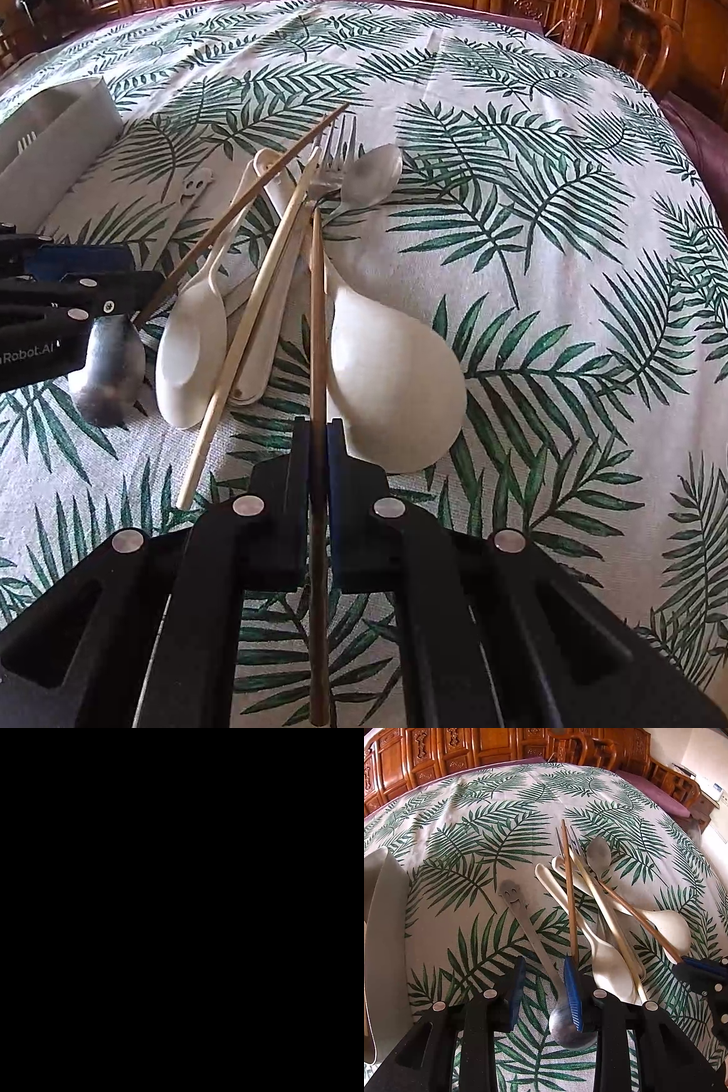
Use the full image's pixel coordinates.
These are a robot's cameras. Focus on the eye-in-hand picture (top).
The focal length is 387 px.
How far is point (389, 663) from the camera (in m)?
0.097
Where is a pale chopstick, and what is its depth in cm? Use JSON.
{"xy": [251, 321], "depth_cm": 15.8}
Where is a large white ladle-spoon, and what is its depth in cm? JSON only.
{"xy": [395, 377], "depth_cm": 12.5}
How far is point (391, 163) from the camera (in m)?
0.187
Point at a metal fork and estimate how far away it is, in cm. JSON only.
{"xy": [327, 180], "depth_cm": 20.0}
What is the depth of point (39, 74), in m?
0.469
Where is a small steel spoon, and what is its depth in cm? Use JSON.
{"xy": [375, 177], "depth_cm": 19.1}
